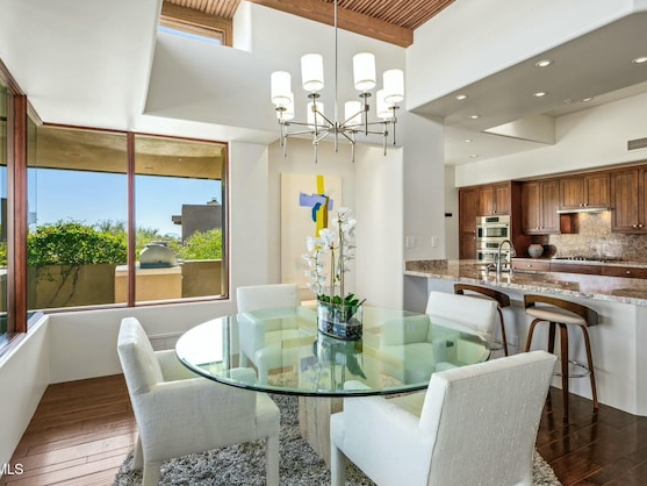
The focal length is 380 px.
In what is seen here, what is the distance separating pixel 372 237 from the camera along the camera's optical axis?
491cm

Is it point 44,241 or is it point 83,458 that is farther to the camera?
point 44,241

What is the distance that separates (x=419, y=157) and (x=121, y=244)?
11.0 feet

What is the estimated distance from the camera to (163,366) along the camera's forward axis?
222 cm

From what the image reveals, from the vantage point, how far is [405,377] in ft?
5.50

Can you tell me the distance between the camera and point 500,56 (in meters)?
3.18

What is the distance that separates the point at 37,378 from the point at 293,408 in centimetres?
200

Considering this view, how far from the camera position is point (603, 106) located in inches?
221

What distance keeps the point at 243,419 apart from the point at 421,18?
4.16 metres

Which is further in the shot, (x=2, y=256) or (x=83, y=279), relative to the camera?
(x=83, y=279)

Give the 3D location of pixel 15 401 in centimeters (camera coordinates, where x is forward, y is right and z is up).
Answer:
(227, -188, -97)

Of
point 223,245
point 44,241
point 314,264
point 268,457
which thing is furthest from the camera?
point 223,245

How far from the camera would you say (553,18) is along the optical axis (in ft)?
9.15

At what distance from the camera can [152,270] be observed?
3.86 meters

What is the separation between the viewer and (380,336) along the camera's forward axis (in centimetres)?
230

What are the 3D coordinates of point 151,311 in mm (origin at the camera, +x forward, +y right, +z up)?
(3740, -1710, -676)

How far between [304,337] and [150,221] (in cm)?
241

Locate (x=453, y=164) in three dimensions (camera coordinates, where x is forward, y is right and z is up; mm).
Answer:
(7748, 2601, 1571)

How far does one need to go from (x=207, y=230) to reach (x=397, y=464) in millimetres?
3233

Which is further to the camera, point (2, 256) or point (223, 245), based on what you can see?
point (223, 245)

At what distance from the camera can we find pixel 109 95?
9.23ft

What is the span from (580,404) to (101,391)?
3.90 meters

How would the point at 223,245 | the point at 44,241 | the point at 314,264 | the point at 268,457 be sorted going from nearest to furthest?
the point at 268,457, the point at 314,264, the point at 44,241, the point at 223,245
